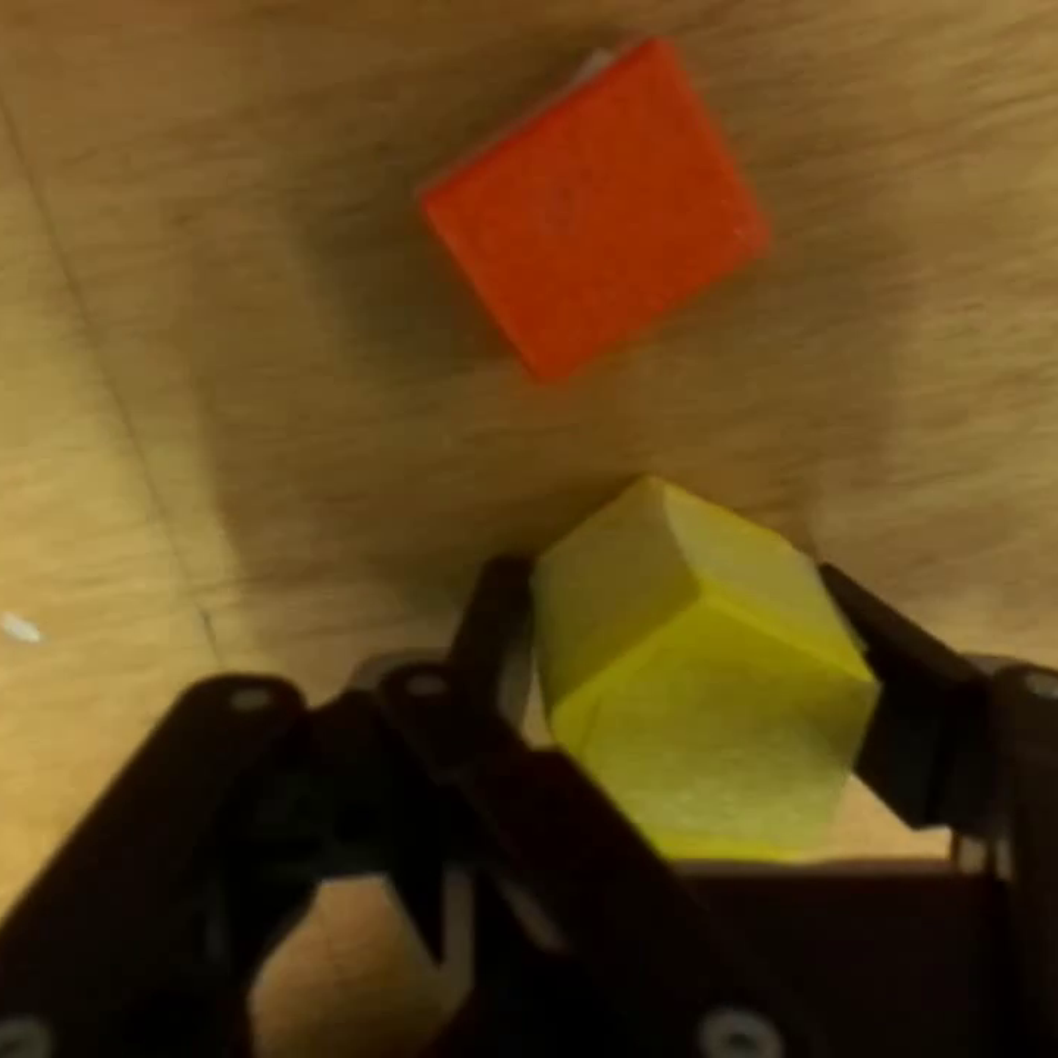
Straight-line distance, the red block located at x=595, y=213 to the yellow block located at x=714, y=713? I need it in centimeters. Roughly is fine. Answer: 6 centimeters.
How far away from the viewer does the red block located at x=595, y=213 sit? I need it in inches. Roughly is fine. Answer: 5 inches.
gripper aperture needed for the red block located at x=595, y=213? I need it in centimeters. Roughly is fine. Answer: 3 centimeters.
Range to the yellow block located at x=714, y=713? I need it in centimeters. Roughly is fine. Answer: 13 centimeters.
